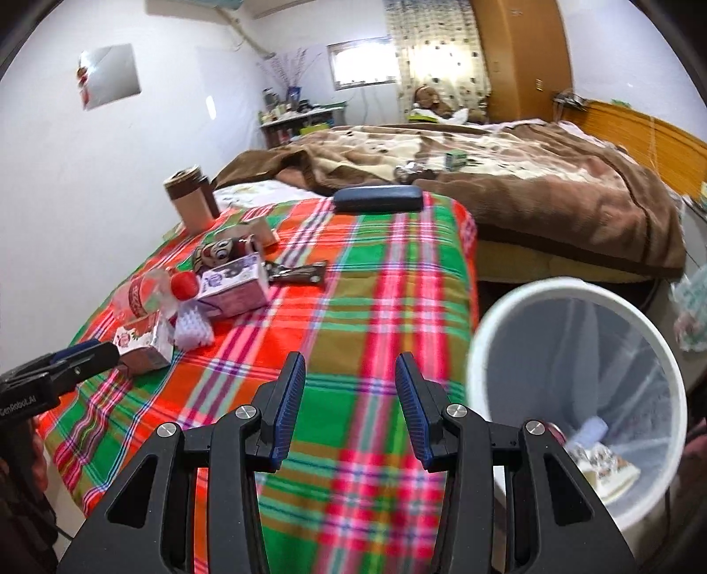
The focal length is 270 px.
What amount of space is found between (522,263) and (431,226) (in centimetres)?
40.2

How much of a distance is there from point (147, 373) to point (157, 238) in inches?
53.68

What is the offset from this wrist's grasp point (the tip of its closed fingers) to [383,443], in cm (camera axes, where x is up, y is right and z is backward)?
(-5.4, 2.1, -1.6)

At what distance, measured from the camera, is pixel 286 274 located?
0.947 feet

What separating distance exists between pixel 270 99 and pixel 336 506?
2.90m

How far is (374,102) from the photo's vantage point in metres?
2.14

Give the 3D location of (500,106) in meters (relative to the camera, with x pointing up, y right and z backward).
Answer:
(1.535, 1.263, -1.568)

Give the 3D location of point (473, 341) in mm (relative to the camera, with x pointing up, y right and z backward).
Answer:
(-36, 95, -185)

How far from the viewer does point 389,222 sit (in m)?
0.36

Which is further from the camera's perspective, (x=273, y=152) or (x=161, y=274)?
(x=273, y=152)

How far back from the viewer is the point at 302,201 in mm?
495

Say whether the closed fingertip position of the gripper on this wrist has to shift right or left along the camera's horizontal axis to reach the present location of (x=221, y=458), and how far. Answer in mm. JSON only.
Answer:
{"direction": "left", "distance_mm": 33}

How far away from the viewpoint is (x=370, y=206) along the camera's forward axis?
0.40 m

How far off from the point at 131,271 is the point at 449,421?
4.961 feet

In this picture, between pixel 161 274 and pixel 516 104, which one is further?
pixel 516 104

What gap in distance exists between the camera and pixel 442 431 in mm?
68

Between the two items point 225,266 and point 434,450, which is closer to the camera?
point 434,450

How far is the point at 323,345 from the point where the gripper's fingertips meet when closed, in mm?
89

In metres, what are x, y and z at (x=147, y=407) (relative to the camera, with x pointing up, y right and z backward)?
(-0.104, -0.181, -0.182)

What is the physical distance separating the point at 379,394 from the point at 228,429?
0.12 metres

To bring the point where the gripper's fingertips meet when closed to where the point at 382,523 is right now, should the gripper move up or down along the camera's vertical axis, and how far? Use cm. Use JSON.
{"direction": "down", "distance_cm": 8.7}

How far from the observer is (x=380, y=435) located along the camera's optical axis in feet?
0.49

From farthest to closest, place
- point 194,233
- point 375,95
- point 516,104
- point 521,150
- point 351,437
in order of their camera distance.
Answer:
point 375,95 → point 516,104 → point 521,150 → point 194,233 → point 351,437

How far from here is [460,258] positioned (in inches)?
11.27

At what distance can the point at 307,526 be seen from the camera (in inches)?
4.31

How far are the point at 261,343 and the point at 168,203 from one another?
1.52 metres

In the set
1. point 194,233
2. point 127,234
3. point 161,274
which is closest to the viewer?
point 161,274
